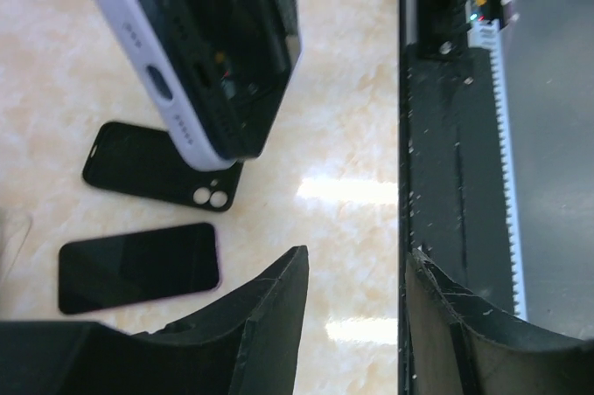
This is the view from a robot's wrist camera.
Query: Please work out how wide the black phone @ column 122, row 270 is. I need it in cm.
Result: 6.8
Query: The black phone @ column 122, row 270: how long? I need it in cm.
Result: 14.4
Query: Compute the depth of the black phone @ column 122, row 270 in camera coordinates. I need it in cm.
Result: 36.1
